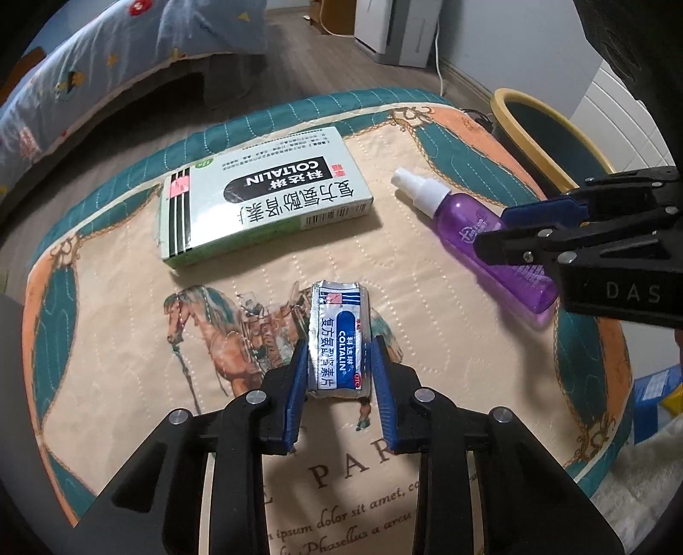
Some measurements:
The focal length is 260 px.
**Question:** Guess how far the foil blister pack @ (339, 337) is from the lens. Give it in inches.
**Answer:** About 4.6 in.

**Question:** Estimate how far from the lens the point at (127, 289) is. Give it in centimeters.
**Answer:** About 13.0 cm.

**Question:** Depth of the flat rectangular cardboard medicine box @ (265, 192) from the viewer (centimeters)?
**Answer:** About 13.9 cm.

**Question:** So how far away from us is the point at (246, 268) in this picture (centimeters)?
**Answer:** About 14.3 cm.

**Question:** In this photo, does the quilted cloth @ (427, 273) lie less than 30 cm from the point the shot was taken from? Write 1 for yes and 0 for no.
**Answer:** 1

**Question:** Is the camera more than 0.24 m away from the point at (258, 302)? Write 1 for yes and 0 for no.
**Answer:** 0

